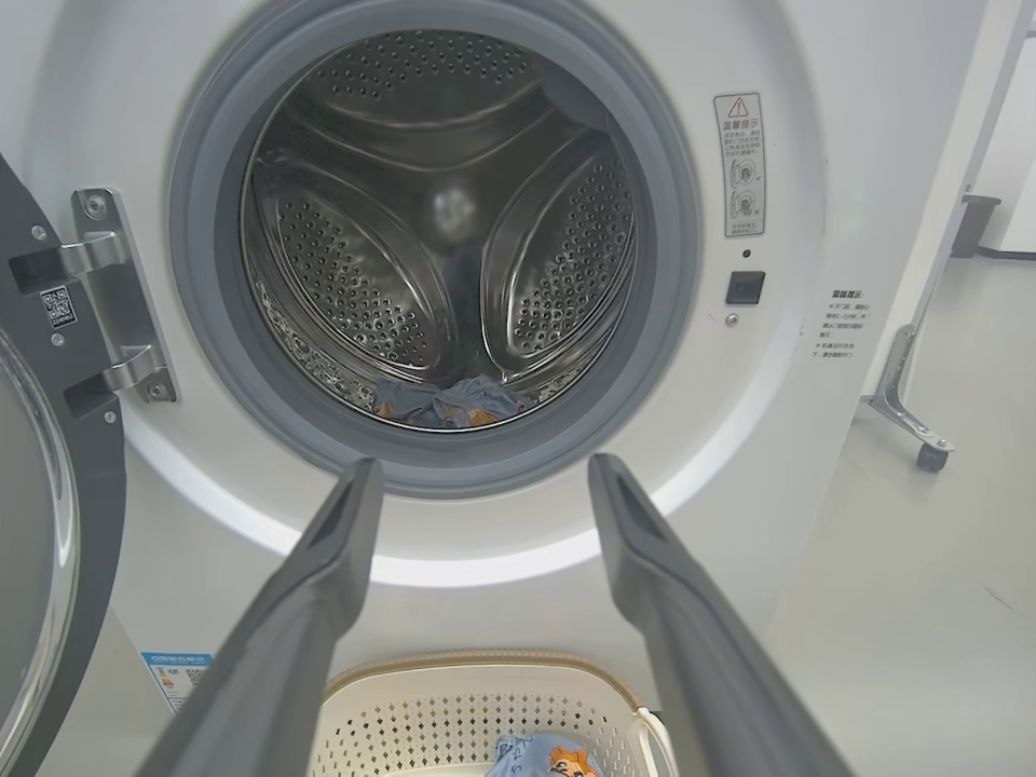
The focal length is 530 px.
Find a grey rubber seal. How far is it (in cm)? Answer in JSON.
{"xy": [496, 460], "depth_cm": 39.8}
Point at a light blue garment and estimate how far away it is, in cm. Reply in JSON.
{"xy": [515, 746], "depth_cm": 50.4}
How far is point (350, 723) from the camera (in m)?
0.489
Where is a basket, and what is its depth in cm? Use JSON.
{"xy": [419, 710], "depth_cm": 49.0}
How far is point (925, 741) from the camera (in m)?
0.622
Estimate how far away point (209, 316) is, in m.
0.335
